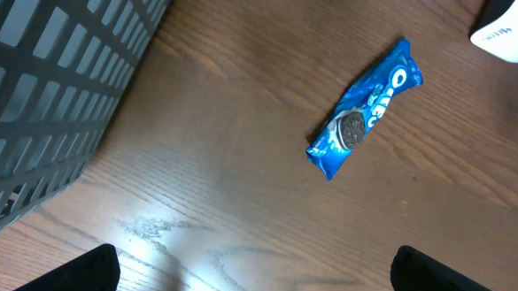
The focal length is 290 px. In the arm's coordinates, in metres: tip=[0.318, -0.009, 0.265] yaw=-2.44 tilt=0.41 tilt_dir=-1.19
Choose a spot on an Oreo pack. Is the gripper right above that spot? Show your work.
Oreo pack: at (394, 76)
Going straight down, the gripper lands at: (223, 172)
Error right in the image ≈ 0.199 m
Error up in the image ≈ 0.118 m
Image right, in the arm's axes = (cos(yaw), sin(yaw)) = (cos(-2.44), sin(-2.44)) = (-0.764, -0.645)
Image up, in the arm's axes = (-sin(yaw), cos(yaw)) = (0.645, -0.764)
Move = error right * image right + error up * image up = 0.199 * (-0.764, -0.645) + 0.118 * (0.645, -0.764) = (-0.076, -0.219) m
Target = tip + move = (0.318, -0.009) + (-0.076, -0.219) = (0.242, -0.228) m
Distance to move = sqrt((-0.076)^2 + (-0.219)^2) = 0.232 m
Lined up (within 0.02 m)? 0.232 >= 0.02, so no
